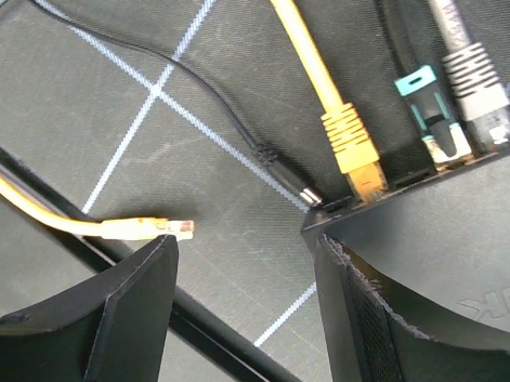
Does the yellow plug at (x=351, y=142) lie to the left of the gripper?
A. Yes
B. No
B
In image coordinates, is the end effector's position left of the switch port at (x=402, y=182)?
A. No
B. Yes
B
